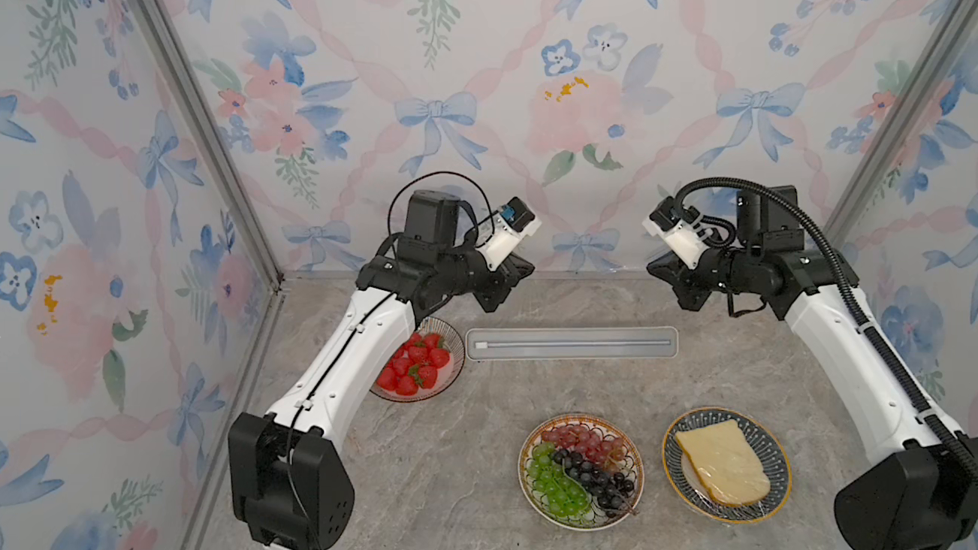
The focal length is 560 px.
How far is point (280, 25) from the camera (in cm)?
87.0
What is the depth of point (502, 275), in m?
0.725
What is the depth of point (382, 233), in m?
1.192
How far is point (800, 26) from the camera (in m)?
0.874
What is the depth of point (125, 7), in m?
0.800
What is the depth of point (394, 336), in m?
0.587
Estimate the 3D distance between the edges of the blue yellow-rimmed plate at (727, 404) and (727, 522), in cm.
21.9
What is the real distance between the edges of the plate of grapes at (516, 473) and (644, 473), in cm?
21.0
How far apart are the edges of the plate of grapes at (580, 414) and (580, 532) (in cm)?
19.7
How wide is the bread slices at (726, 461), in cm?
11.2
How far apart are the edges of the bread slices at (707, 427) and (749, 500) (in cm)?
13.3
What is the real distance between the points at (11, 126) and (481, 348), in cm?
63.7
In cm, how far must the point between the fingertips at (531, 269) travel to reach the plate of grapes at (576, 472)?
33.3
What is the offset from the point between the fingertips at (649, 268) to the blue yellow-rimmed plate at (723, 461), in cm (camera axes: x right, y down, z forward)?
14.3, 30.6, 8.4
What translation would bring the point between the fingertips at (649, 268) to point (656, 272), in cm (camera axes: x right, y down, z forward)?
0.8, 0.7, -1.3
